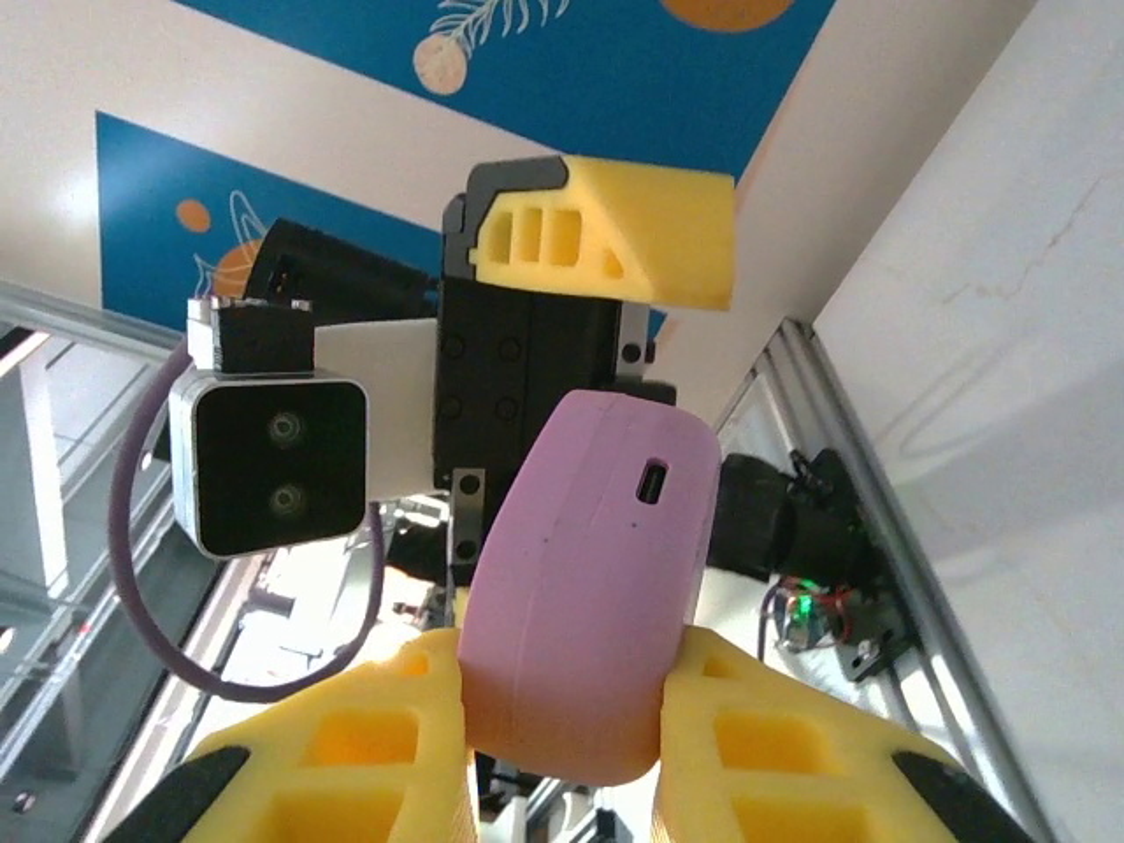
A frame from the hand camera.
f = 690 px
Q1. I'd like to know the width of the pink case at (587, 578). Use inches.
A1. 1.0 in.

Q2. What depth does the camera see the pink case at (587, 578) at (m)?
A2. 0.080 m.

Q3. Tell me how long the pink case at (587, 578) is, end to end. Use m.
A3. 0.051 m.

